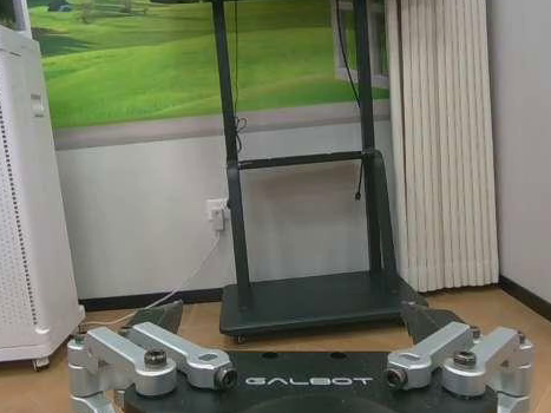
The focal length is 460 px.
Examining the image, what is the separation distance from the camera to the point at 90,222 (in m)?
1.888

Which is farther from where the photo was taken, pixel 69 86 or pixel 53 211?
pixel 69 86

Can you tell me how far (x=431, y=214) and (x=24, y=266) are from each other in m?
1.408

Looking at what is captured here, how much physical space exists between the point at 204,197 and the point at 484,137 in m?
1.100

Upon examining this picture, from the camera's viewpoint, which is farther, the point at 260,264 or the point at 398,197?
the point at 260,264

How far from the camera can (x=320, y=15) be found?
177.7 centimetres

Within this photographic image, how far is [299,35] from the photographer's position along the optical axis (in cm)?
178.7

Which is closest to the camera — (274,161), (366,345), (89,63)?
(366,345)

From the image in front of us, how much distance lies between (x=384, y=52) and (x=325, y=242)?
78.9 cm

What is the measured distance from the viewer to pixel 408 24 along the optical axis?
1653 mm

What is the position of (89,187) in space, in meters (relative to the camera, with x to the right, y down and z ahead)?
(-0.758, -0.080, 1.863)

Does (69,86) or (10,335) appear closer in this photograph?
(10,335)

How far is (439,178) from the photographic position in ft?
5.727

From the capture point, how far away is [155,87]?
1.805 metres

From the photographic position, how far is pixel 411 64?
5.485ft

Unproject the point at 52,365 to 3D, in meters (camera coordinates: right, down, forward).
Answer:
(-0.728, 0.518, 1.491)

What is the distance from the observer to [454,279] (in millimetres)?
1797

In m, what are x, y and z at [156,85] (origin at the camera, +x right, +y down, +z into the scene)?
(-0.468, -0.476, 1.804)

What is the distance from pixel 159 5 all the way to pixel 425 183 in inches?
47.66

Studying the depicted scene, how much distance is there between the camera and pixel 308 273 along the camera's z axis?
6.378ft

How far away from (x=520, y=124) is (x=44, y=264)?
1.644m

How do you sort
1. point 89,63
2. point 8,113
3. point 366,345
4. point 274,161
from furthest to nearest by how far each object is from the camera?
point 89,63
point 274,161
point 366,345
point 8,113

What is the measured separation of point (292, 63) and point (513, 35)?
78.4 centimetres
